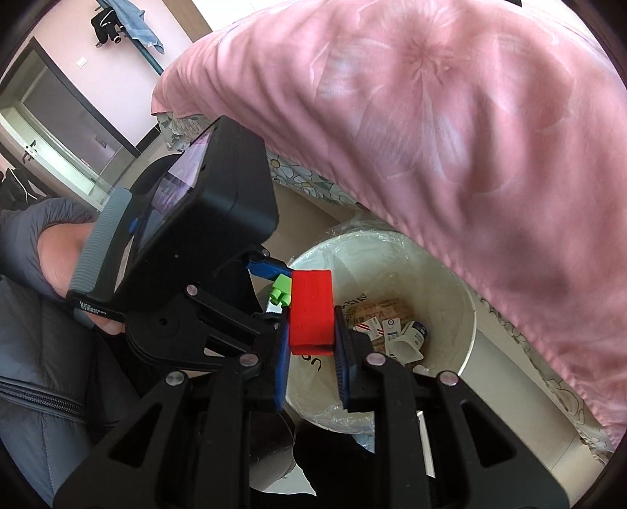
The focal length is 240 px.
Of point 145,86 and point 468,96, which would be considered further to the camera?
point 145,86

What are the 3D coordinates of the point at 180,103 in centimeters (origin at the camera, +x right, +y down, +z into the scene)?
(-28.3, -33.4, 38.7)

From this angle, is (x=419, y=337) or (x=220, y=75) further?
(x=419, y=337)

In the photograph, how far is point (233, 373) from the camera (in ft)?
0.214

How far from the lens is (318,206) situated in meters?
0.648

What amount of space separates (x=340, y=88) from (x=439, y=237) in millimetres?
115

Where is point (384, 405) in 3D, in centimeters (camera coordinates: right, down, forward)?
(1.9, 3.9, 5.3)

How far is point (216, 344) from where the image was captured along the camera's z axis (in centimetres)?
12.0

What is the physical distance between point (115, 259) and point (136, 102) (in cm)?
242.5

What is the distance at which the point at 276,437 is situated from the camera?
15.92 inches

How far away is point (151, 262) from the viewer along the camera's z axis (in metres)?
0.073

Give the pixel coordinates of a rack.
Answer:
(145,54)

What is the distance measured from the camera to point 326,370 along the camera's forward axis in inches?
14.52

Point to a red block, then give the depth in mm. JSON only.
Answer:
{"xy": [311, 313], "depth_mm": 104}

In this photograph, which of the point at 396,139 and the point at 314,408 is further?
the point at 314,408

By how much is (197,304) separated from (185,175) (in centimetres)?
7.5

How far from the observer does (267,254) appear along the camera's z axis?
19.7cm

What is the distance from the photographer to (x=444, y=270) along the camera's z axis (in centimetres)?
25.1

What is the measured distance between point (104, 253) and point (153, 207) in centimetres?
4.3
